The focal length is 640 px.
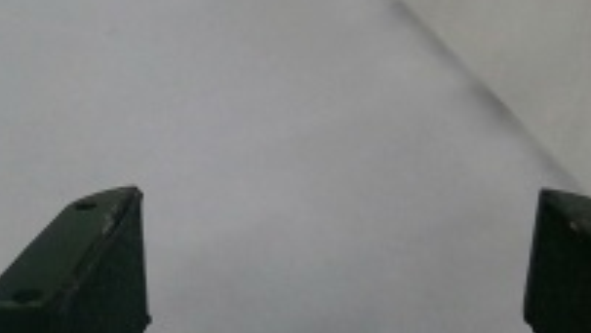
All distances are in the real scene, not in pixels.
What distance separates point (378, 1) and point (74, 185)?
4.43 inches

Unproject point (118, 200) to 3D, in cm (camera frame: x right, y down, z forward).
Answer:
(-2.7, 0.5, 9.5)

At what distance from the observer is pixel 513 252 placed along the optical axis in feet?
0.516

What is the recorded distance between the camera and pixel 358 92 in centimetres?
18.7

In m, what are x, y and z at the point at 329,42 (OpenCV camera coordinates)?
(0.010, -0.039, 0.199)

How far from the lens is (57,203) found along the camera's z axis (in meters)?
0.165

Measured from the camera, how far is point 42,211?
164 mm

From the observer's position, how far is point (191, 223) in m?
0.162

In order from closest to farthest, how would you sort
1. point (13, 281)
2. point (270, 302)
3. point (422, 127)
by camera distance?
point (13, 281), point (270, 302), point (422, 127)

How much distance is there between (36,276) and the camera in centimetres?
7.2

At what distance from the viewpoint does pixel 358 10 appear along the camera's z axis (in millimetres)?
208

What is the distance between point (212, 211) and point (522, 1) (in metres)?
0.091

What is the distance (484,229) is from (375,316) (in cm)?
3.7

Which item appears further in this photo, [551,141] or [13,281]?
[551,141]

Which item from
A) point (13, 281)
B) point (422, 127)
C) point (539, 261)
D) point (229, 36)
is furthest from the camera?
point (229, 36)

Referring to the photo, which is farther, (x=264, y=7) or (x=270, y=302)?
(x=264, y=7)

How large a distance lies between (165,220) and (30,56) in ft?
0.250

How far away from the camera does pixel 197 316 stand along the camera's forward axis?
14.7 cm

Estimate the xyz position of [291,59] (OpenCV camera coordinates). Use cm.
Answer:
(-0.1, -3.2, 19.5)

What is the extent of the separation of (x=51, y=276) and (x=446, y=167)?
0.399ft

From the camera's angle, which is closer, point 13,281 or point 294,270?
point 13,281

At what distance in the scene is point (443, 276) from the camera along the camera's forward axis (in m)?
0.154

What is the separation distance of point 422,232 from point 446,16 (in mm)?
64
